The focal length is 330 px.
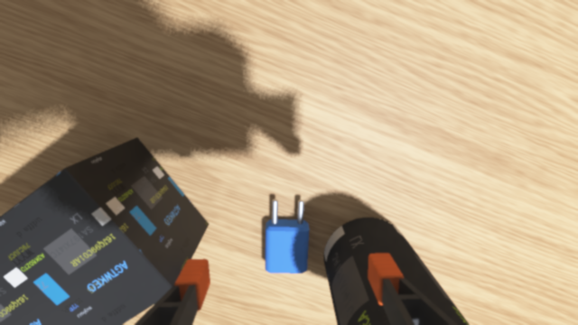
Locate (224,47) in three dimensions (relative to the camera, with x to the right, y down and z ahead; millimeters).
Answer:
(-43, -78, 224)

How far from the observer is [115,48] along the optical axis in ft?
0.73

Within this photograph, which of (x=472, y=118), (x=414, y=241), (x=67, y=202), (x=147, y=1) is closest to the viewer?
(x=67, y=202)

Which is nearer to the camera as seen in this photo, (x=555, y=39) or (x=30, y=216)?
(x=30, y=216)

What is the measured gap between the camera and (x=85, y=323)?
180 mm

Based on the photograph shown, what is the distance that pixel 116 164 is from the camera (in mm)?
197

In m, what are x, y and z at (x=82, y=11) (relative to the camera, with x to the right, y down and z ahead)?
(-0.135, -0.099, 0.217)

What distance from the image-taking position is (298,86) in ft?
0.76

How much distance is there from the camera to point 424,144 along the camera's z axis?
0.24m

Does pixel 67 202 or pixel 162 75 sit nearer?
pixel 67 202

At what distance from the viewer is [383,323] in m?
0.15

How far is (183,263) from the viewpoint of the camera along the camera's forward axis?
19.7 centimetres

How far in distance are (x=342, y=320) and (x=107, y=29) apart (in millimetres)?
232

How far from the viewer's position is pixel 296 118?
23.7 cm

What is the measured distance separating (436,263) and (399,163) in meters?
0.09

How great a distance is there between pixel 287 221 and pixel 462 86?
15.8 centimetres

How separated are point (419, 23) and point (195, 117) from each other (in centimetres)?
16.5
